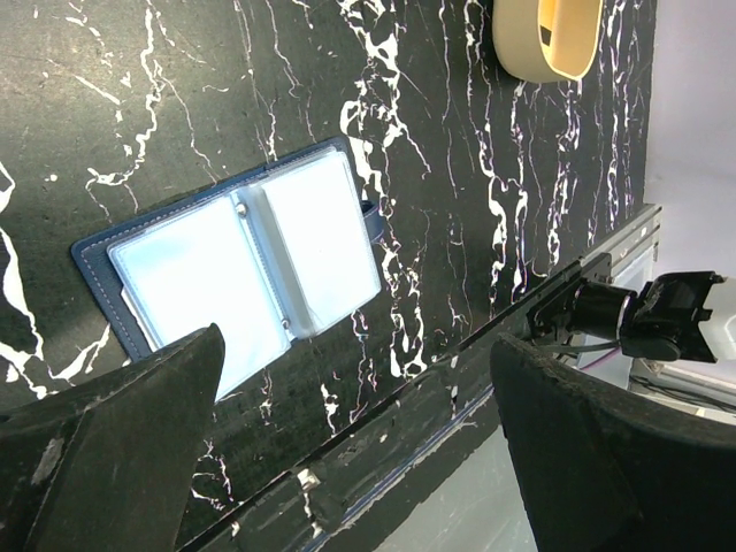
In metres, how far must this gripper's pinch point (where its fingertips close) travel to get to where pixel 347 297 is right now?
0.13

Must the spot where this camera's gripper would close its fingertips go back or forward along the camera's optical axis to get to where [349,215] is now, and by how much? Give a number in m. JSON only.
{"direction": "forward", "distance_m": 0.115}

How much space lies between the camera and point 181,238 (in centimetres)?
21.0

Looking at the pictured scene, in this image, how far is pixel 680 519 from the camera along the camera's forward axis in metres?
0.06

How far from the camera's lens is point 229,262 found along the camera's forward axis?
0.751ft

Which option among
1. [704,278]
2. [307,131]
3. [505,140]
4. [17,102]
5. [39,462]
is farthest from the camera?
[704,278]

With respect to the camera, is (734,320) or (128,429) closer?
(128,429)

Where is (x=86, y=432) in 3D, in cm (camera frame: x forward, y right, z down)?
(7.6, -4.6, 2.6)

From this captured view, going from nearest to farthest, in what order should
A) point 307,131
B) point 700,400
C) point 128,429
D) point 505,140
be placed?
point 128,429, point 307,131, point 505,140, point 700,400

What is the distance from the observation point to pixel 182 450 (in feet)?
0.38

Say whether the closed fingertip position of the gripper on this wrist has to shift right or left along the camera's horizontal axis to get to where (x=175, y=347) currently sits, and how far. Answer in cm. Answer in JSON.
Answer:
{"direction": "left", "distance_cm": 4.8}

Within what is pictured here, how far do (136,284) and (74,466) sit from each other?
0.460 feet

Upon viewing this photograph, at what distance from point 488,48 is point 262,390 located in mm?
306

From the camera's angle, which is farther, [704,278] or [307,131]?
[704,278]

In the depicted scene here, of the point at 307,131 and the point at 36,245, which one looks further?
the point at 307,131

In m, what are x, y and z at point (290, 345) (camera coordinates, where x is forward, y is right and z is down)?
(0.264, -0.041, 0.039)

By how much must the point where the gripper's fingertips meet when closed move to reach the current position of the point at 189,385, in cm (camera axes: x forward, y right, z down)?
(-3.0, -4.4, 0.9)

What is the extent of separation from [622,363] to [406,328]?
1.829ft

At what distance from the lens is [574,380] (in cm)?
9.7

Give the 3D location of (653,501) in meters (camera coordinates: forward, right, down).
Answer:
(0.065, 0.043, 0.032)

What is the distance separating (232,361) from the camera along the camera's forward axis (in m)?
0.24

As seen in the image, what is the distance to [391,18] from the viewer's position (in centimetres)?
28.3

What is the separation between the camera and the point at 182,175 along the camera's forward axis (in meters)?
0.21

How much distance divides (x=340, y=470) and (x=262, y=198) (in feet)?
0.69

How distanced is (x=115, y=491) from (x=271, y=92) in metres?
0.21

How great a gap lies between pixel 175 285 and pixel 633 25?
1.957 feet

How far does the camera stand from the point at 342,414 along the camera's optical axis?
0.32 metres
